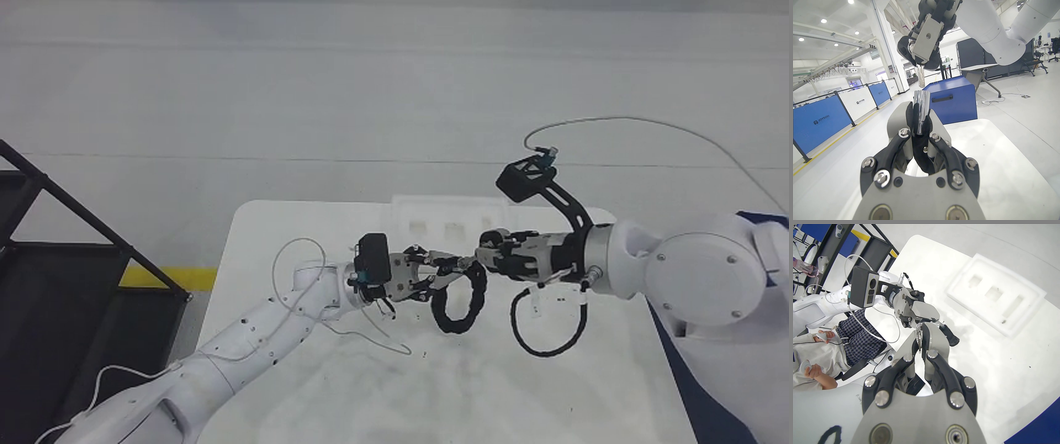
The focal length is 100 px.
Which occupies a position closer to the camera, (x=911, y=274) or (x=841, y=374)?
(x=911, y=274)

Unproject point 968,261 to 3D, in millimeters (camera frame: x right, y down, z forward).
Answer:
(205, -311, 444)

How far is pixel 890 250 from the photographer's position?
0.901 m

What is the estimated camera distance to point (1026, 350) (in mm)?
360

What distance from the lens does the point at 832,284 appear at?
6.135 feet

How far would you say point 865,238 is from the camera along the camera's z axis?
161.8 centimetres

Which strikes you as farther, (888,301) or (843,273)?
(843,273)

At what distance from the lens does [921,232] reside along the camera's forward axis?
49.01 inches

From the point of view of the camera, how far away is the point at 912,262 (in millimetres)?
548

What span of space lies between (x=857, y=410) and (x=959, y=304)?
56.0 centimetres

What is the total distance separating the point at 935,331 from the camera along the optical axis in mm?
108

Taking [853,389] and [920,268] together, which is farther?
[920,268]

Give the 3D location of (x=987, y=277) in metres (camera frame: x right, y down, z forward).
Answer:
(0.260, -0.211, 0.393)

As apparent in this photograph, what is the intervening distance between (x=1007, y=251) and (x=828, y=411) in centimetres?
163.6

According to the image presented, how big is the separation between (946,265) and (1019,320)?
1.288 feet

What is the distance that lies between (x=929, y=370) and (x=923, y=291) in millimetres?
490

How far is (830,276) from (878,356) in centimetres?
227.7

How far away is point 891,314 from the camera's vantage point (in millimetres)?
582

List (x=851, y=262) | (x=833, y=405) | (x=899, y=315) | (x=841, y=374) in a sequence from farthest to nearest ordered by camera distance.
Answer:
1. (x=851, y=262)
2. (x=841, y=374)
3. (x=833, y=405)
4. (x=899, y=315)

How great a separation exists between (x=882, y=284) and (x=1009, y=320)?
17.61 inches

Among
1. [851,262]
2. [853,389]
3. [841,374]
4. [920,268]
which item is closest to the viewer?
[853,389]

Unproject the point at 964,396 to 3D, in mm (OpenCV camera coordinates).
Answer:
(26, 44, 62)

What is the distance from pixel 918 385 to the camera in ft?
2.895
